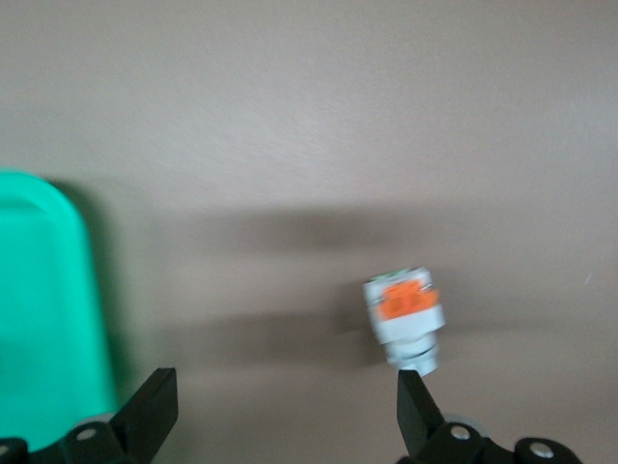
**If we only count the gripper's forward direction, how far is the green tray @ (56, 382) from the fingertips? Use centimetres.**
8.4 centimetres

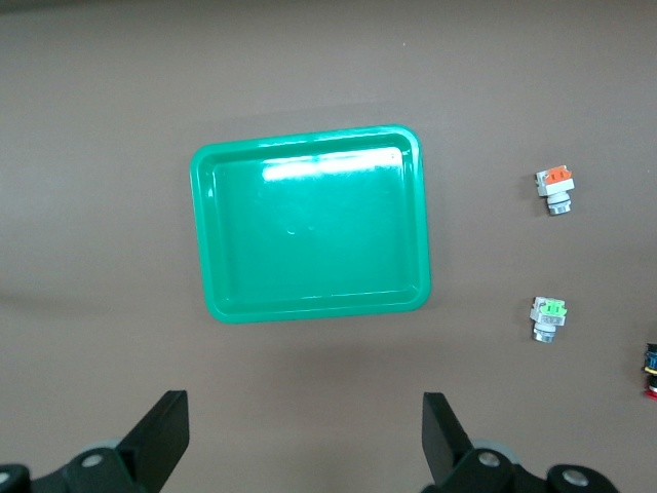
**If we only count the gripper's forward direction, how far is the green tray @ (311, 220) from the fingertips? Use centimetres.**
44.0 centimetres

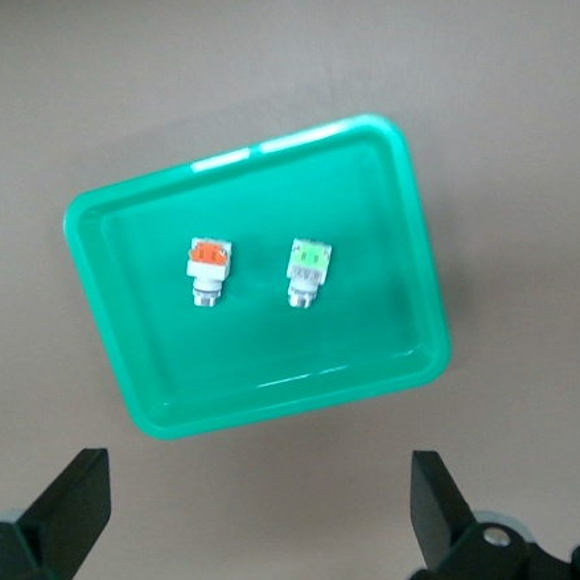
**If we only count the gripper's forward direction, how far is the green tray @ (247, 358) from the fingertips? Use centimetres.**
36.8 centimetres

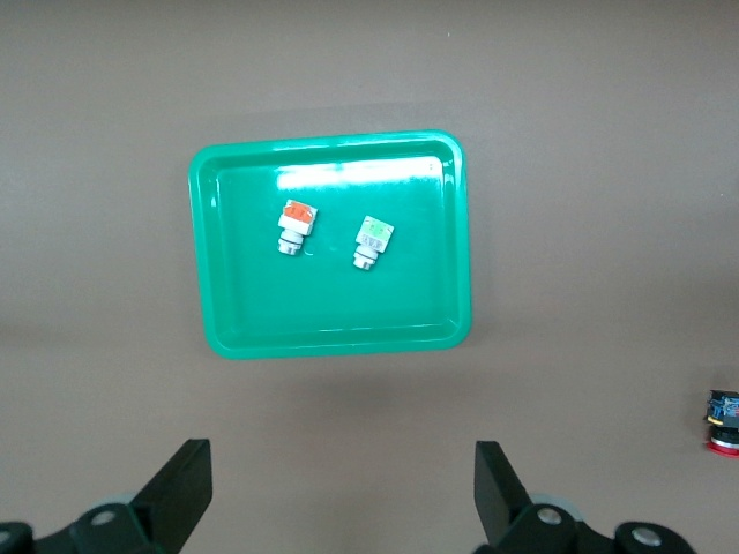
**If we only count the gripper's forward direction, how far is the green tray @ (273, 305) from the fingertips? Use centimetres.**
41.8 centimetres

